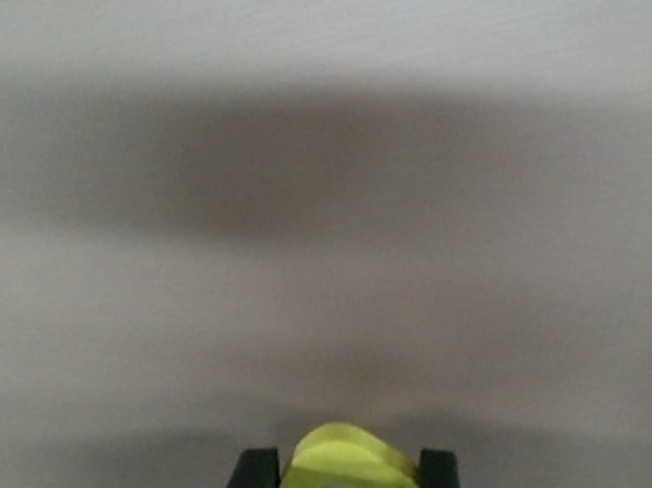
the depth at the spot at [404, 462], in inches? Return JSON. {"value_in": 6.0}
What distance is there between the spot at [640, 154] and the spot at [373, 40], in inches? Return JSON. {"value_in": 2.4}
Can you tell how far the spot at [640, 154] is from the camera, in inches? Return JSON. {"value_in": 6.4}
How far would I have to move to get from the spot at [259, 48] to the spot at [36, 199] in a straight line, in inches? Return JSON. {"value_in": 2.2}
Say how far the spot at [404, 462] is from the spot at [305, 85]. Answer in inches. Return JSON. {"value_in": 3.0}
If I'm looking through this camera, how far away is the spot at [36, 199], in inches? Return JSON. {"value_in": 6.8}
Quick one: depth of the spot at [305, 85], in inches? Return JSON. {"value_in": 6.4}
